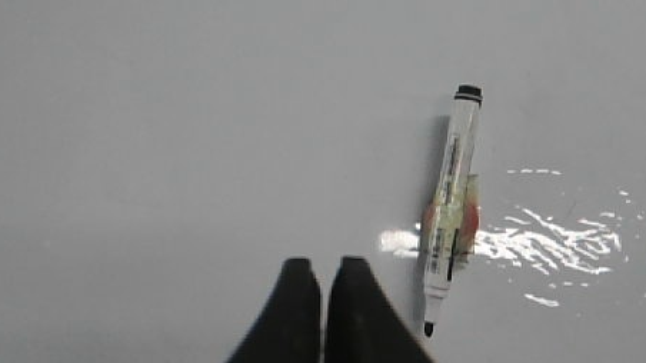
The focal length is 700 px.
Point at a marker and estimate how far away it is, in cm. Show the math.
Location: (449, 219)
Edge pixels: (424, 325), (481, 98)
Size in pixels = sqrt((481 - 424)^2 + (325 - 98)^2) = 234 px
Actual size ≈ 12.8 cm
Distance from the camera = focal length * actual size / size in pixels = 700 * 12.8 / 234 = 38.3 cm
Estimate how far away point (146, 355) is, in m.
0.39
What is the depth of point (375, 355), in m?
0.08
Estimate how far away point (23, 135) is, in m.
0.42
